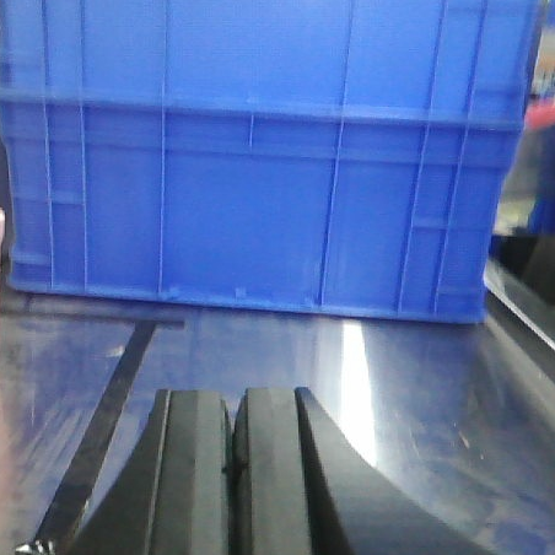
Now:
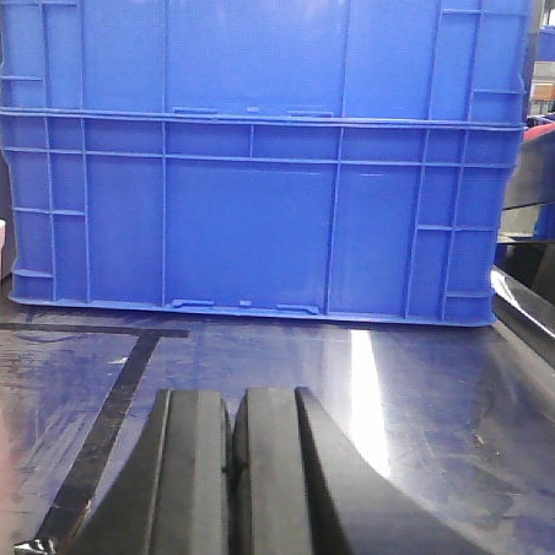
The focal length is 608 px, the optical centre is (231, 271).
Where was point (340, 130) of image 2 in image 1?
[340, 125]
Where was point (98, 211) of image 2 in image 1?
[97, 198]
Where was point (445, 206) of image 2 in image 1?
[441, 203]
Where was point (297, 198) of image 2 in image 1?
[296, 191]
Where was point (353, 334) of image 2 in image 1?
[345, 327]
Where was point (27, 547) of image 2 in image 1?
[27, 548]
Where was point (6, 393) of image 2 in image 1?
[5, 385]
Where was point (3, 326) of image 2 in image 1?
[1, 313]
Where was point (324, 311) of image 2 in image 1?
[319, 303]
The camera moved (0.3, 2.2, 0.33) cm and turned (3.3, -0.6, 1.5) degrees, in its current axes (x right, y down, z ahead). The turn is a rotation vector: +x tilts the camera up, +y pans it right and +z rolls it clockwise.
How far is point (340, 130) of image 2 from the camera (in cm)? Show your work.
In image 1: (340, 125)
Lens distortion: small
With the camera's turn undone = (340, 125) rotated by (-3.3, 0.6, -1.5) degrees = (342, 158)
Shift in y = 158 - 130 = 28 px
Pixels from centre = 158 - 271 = -113 px
Depth = (focal length * move down - pixels from centre * move ahead) / shift = (608 * 2.2 - (-113) * 0.33) / 28 = (1337.6 - (-37.29)) / 28 = 1374.89 / 28 = 49.1 cm
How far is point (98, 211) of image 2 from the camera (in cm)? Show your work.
In image 1: (97, 198)
Lens distortion: small
With the camera's turn undone = (97, 198) rotated by (-3.3, 0.6, -1.5) degrees = (103, 237)
Shift in y = 237 - 211 = 26 px
Pixels from centre = 237 - 271 = -34 px
Depth = (focal length * move down - pixels from centre * move ahead) / shift = (608 * 2.2 - (-34) * 0.33) / 26 = (1337.6 - (-11.22)) / 26 = 1348.82 / 26 = 51.9 cm
